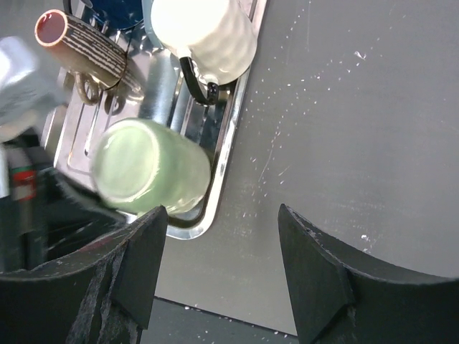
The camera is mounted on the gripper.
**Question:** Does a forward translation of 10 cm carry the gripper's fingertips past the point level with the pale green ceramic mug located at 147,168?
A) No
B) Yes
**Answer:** B

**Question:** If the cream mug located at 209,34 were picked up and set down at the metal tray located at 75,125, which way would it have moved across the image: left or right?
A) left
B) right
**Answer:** A

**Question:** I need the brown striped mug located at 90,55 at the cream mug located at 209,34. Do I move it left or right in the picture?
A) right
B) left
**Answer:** A

